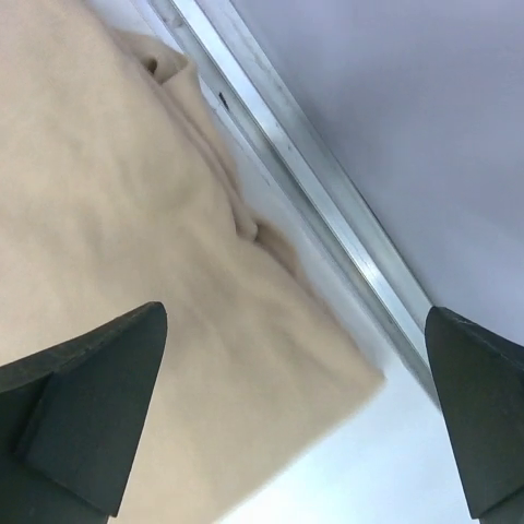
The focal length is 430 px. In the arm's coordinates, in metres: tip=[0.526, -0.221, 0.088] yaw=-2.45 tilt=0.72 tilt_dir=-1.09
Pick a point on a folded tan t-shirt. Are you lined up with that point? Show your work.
Folded tan t-shirt: at (87, 197)
Spot straight below the gripper: (272, 278)
Gap right in the image ≈ -0.087 m
Gap up in the image ≈ 0.038 m
Image right, in the arm's axes = (cos(yaw), sin(yaw)) = (cos(-2.45), sin(-2.45)) = (-0.770, -0.638)
Image up, in the arm's axes = (-sin(yaw), cos(yaw)) = (0.638, -0.770)
Move = gap right × image right + gap up × image up = -0.087 × (-0.770, -0.638) + 0.038 × (0.638, -0.770) = (0.091, 0.026) m
Target = tip + move = (0.526, -0.221) + (0.091, 0.026) = (0.617, -0.195) m
Length of the move = √(0.091² + 0.026²) = 0.095 m
Lined up (within 0.02 m)? 0.095 ≥ 0.02, so no
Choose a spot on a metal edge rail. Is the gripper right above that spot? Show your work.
Metal edge rail: at (317, 186)
Spot straight below the gripper: (272, 278)
Gap right in the image ≈ 0.026 m
Gap up in the image ≈ 0.044 m
Image right, in the arm's axes = (cos(yaw), sin(yaw)) = (cos(-2.45), sin(-2.45)) = (-0.770, -0.638)
Image up, in the arm's axes = (-sin(yaw), cos(yaw)) = (0.638, -0.770)
Move = gap right × image right + gap up × image up = 0.026 × (-0.770, -0.638) + 0.044 × (0.638, -0.770) = (0.008, -0.050) m
Target = tip + move = (0.526, -0.221) + (0.008, -0.050) = (0.534, -0.271) m
Length of the move = √(0.008² + (-0.050)²) = 0.051 m
Lined up (within 0.02 m)? 0.051 ≥ 0.02, so no
